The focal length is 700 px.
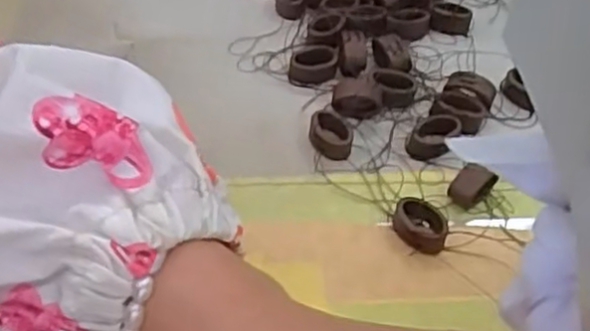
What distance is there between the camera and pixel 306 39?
32.4cm

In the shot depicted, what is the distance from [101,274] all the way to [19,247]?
0.024 metres

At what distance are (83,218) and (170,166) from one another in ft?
0.090

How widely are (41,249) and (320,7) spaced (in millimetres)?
203

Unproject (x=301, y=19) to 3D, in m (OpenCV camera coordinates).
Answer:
(0.003, -0.070, 0.336)

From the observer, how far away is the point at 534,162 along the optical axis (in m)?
0.154

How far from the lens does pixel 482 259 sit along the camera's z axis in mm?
256

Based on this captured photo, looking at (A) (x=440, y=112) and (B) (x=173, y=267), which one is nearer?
(B) (x=173, y=267)

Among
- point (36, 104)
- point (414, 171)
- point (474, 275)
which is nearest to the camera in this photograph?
point (36, 104)

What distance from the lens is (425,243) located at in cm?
25.5

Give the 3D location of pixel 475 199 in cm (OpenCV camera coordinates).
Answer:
(6.7, 1.3, 26.8)

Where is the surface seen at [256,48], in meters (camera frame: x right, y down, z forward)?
(-0.018, -0.054, 0.320)

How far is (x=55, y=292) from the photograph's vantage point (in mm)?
191

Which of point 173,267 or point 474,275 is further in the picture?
point 474,275

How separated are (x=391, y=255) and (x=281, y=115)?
0.078 m

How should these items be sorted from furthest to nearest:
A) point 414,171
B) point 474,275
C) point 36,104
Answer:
point 414,171, point 474,275, point 36,104

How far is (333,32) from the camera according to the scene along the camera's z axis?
12.65 inches

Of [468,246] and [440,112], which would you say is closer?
[468,246]

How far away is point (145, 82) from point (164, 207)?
0.154ft

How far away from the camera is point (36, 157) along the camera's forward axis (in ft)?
0.606

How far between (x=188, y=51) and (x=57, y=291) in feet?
0.526

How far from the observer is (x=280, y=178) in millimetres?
276

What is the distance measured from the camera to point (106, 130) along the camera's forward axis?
0.184 m
